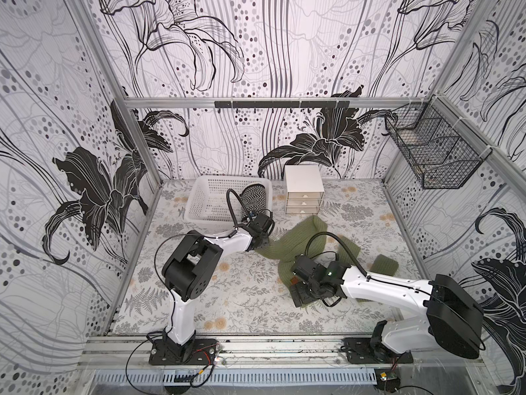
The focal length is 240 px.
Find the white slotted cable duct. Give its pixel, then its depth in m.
(248, 377), 0.715 m
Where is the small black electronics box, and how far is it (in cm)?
(387, 379), 72.8 cm
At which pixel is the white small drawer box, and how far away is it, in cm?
(304, 186), 102.0 cm
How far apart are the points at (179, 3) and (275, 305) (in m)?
1.002
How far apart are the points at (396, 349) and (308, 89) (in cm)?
87.7
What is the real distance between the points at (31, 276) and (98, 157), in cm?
40.9
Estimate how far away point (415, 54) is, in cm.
82.6
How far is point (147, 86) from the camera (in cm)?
89.9
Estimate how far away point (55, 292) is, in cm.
66.2
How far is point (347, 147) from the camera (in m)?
1.128
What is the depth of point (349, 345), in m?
0.754
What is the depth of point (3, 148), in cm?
51.3
